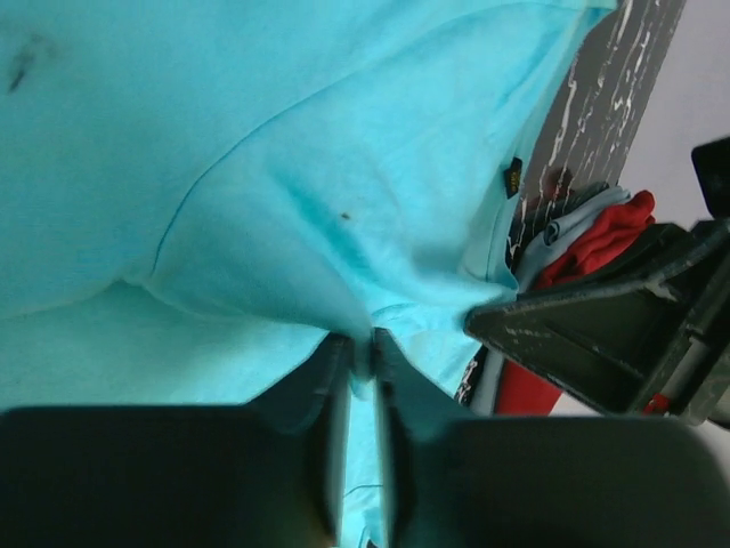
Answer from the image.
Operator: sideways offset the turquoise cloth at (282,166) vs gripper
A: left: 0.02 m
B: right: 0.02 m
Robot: A
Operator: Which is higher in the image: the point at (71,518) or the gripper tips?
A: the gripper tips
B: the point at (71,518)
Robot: A
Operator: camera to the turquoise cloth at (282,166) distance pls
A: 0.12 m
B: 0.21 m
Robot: A
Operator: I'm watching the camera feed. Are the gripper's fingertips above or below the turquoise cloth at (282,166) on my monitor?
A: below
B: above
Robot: A
